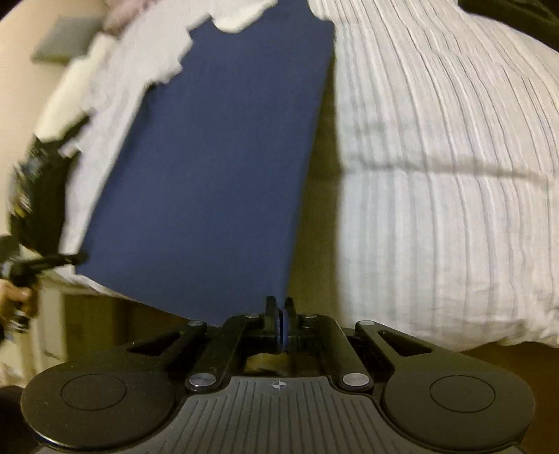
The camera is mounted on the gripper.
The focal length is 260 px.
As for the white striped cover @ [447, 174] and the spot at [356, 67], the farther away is the spot at [356, 67].
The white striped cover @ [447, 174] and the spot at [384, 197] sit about 9.0 centimeters from each other.
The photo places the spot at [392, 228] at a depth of 30.2 centimeters.
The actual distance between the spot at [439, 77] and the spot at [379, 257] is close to 28.3 centimeters.
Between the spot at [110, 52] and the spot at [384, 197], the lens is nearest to the spot at [384, 197].
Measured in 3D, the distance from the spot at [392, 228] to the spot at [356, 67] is 26.5 centimeters.
